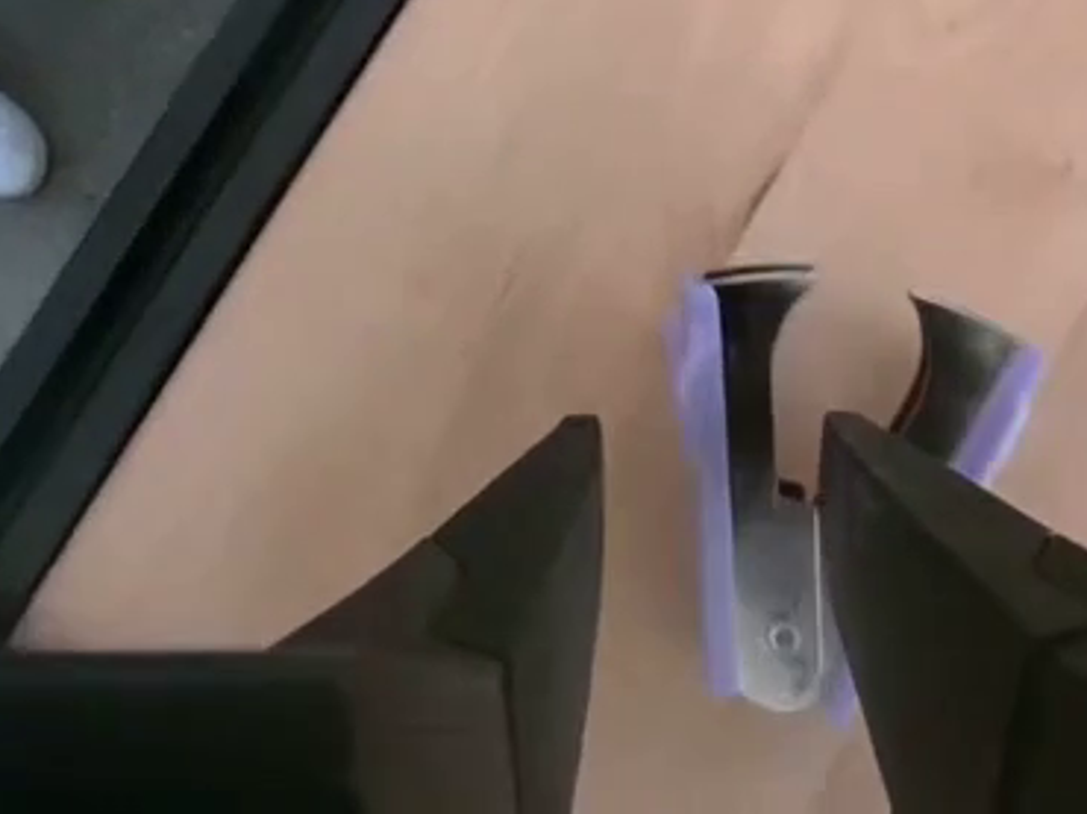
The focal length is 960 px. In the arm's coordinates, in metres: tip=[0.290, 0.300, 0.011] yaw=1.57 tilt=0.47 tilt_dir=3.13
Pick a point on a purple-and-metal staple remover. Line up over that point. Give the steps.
Purple-and-metal staple remover: at (771, 489)
Going straight down, the gripper lands at: (717, 452)
Error right in the picture ≈ 0.007 m
Error up in the picture ≈ -0.005 m
Picture right, in the arm's axes = (cos(yaw), sin(yaw)) = (cos(1.57), sin(1.57)) = (0.001, 1.000)
Picture up, in the arm's axes = (-sin(yaw), cos(yaw)) = (-1.000, 0.001)
Move = error right * picture right + error up * picture up = 0.007 * (0.001, 1.000) + (-0.005) * (-1.000, 0.001) = (0.005, 0.007) m
Target = tip + move = (0.290, 0.300) + (0.005, 0.007) = (0.295, 0.307) m
Distance to move = sqrt(0.005^2 + 0.007^2) = 0.009 m
Lined up before the move (within 0.02 m)? 0.009 < 0.02, so yes
